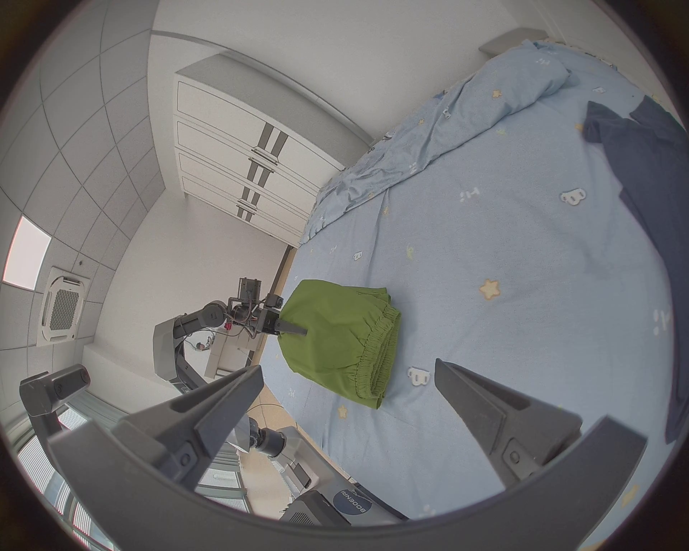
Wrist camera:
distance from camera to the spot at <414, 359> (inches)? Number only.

13.0

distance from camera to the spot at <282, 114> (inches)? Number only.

39.7

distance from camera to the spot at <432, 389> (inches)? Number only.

10.8

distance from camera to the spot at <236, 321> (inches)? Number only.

15.7

